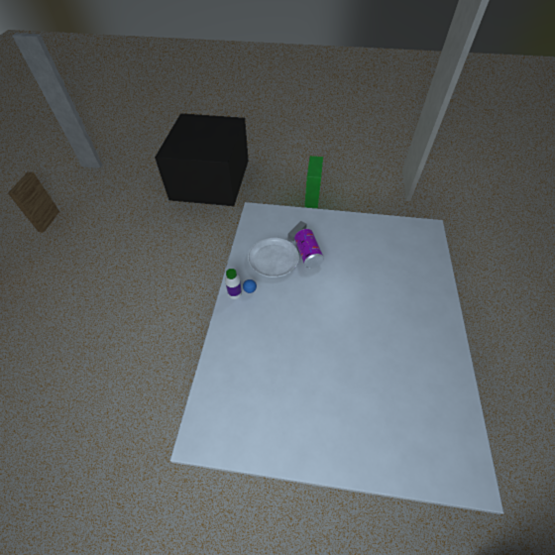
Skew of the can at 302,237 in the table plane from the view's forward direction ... 14°
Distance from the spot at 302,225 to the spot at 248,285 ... 33cm
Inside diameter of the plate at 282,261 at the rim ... 16cm
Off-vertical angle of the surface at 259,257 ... 88°
